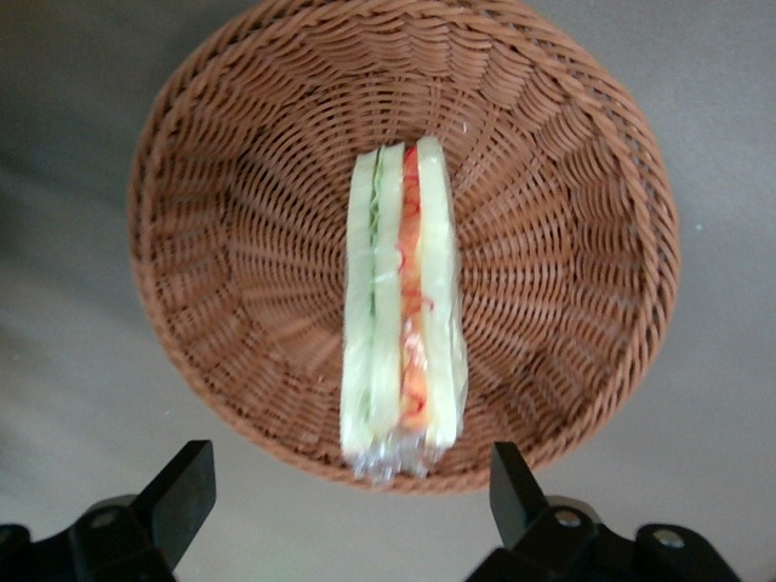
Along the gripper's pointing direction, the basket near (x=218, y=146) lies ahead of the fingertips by 121 millimeters.
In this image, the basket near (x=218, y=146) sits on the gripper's left.
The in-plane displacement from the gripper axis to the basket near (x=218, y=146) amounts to 84 millimeters left and 119 millimeters up.
